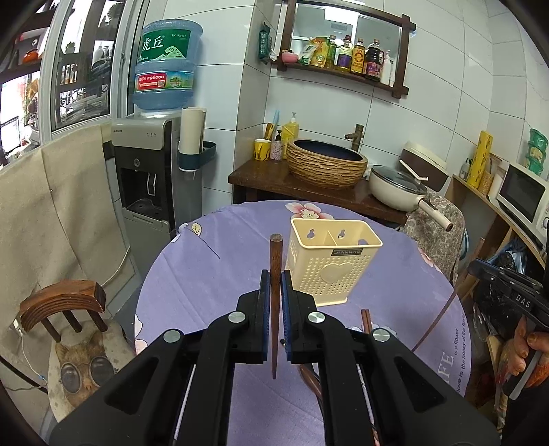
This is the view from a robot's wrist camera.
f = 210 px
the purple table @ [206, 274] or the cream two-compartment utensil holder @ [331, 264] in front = the cream two-compartment utensil holder
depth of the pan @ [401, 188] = 0.73 m
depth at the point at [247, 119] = 0.91 m
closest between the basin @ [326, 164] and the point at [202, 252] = the point at [202, 252]
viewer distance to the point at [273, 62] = 0.93 m
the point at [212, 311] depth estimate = 0.34 m
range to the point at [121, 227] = 0.86 m
